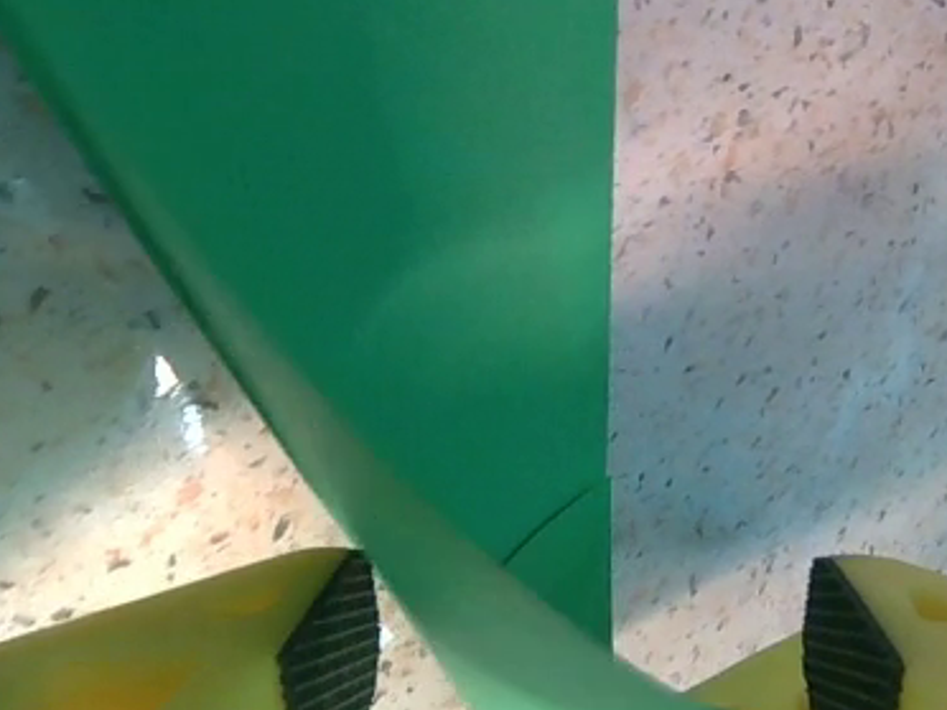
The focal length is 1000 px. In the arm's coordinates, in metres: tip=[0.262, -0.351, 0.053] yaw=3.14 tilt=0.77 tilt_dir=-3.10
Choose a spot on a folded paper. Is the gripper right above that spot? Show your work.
Folded paper: pixel (375, 82)
Spot straight below the gripper: (381, 429)
Gap right in the image ≈ 0.005 m
Gap up in the image ≈ 0.040 m
Image right, in the arm's axes = (cos(yaw), sin(yaw)) = (cos(3.14), sin(3.14)) = (-1.000, 0.002)
Image up, in the arm's axes = (-sin(yaw), cos(yaw)) = (-0.002, -1.000)
Move = gap right × image right + gap up × image up = 0.005 × (-1.000, 0.002) + 0.040 × (-0.002, -1.000) = (-0.005, -0.040) m
Target = tip + move = (0.262, -0.351) + (-0.005, -0.040) = (0.257, -0.391) m
Length of the move = √((-0.005)² + (-0.040)²) = 0.040 m
Lined up (within 0.02 m)? 0.040 ≥ 0.02, so no
